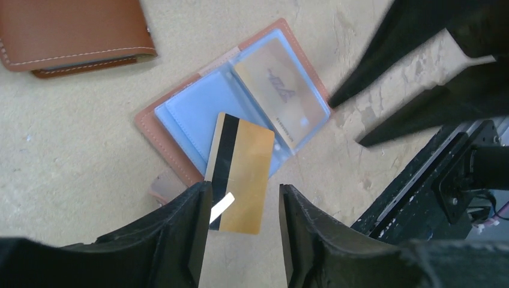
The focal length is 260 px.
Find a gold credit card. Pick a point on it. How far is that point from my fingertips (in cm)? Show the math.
Where the fingertips would meet: at (244, 188), depth ≈ 14.8 cm
Gold credit card: at (242, 141), depth ≈ 20.3 cm
Forward = object depth - fingertip depth = 20.3 - 14.8 = 5.5 cm
Right of the fingertips ≈ -0.4 cm
Down from the fingertips ≈ -2.8 cm
Straight-line distance = √(forward² + right² + down²) = √(5.5² + (-0.4)² + (-2.8)²) = 6.2 cm
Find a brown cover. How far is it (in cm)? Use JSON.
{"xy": [77, 35], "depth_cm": 14.8}
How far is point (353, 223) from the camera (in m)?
0.281
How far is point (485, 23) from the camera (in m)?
0.129
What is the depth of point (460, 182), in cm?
36.6
